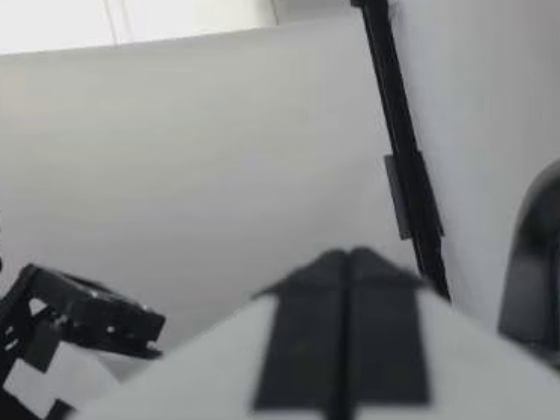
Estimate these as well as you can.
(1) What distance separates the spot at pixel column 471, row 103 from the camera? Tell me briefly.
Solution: Estimated at 0.784 m.
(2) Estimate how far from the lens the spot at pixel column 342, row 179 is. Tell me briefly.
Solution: Roughly 1.094 m.
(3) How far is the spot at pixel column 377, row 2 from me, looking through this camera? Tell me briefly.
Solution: About 0.880 m from the camera.
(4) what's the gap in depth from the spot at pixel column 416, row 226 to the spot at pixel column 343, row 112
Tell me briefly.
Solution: Depth difference is 0.225 m.
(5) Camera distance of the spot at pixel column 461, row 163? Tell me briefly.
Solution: Somewhere near 0.818 m.
